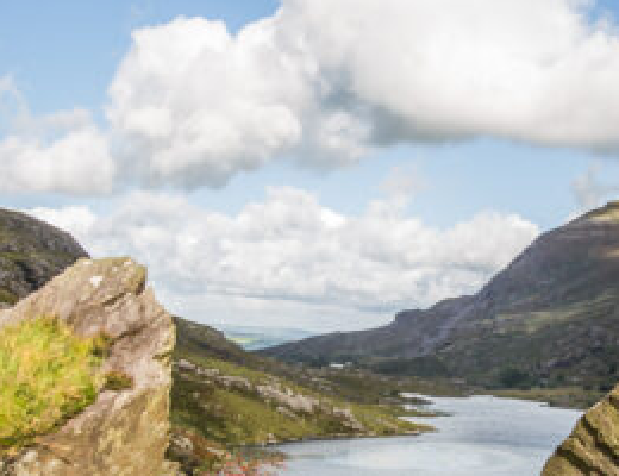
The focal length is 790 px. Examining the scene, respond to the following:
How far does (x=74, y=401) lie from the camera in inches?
635

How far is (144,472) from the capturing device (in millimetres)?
16786

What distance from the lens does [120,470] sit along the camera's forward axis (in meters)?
16.2

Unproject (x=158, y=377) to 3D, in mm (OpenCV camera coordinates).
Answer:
(-3292, 3149, 17943)

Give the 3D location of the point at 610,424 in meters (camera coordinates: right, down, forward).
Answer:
(8.58, 5.31, 21.30)

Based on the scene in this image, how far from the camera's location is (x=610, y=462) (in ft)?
70.7

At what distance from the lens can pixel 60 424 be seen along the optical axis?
51.6 feet

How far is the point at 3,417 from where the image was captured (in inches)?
597

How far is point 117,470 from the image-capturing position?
53.1 feet

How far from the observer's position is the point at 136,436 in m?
16.8

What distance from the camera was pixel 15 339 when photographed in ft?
57.5
